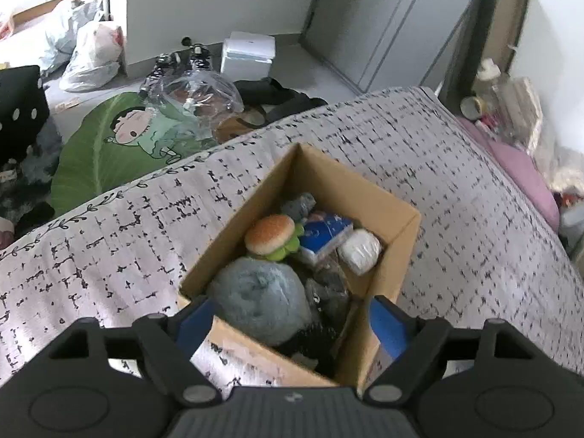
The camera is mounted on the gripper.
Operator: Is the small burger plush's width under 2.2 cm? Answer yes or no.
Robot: No.
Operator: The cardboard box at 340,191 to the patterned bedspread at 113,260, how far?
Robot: 25.3 cm.
